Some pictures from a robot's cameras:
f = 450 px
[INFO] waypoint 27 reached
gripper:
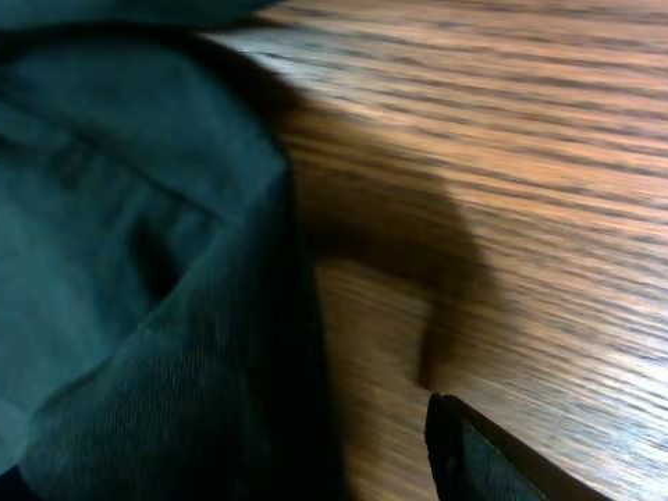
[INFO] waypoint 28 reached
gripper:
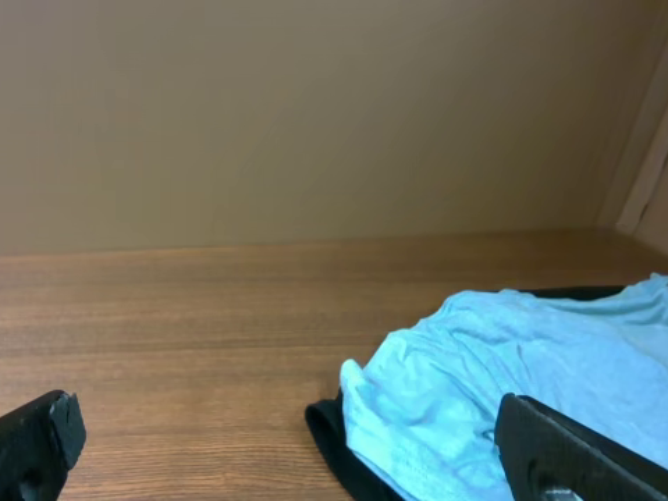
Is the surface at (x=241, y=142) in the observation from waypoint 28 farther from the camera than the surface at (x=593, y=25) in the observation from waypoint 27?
Yes
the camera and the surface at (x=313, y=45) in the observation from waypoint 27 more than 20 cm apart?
No
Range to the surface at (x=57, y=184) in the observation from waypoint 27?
12.2 cm
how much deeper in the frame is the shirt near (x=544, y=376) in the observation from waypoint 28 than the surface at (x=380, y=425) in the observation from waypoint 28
9.6 cm
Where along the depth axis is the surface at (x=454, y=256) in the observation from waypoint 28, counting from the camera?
61.1 cm
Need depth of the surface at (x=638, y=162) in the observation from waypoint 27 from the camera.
7.8 cm
